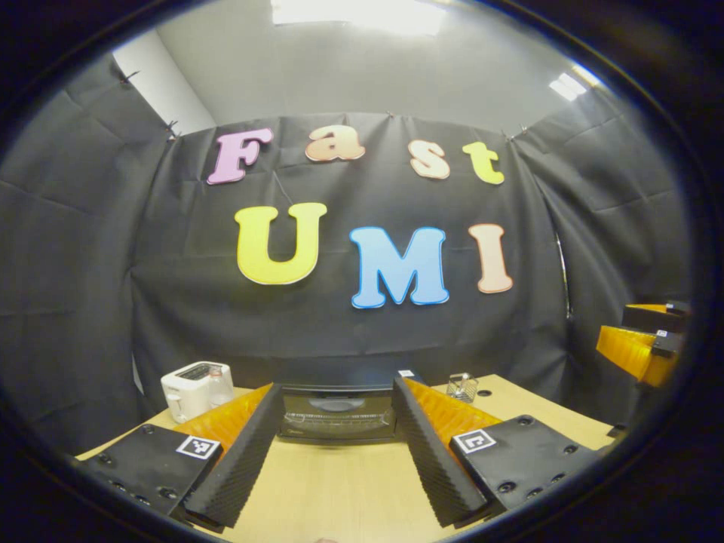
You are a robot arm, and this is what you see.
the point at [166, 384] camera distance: 399 millimeters
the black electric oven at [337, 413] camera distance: 458 millimeters
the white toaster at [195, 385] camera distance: 438 millimeters
